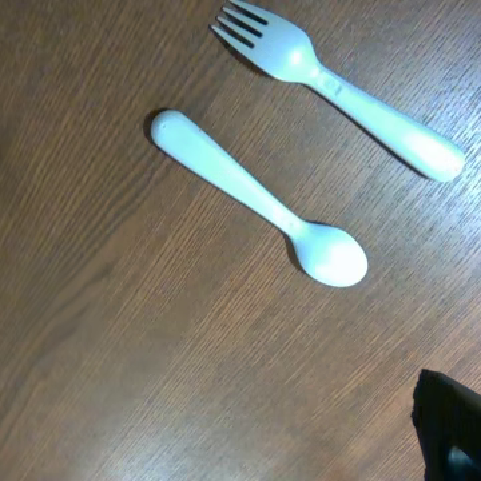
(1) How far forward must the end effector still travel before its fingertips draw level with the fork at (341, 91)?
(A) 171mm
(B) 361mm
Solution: A
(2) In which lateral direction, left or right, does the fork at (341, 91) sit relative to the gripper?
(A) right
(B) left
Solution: A
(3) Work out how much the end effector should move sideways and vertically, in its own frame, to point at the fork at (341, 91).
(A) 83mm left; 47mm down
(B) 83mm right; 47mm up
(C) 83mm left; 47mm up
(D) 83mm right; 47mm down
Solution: B
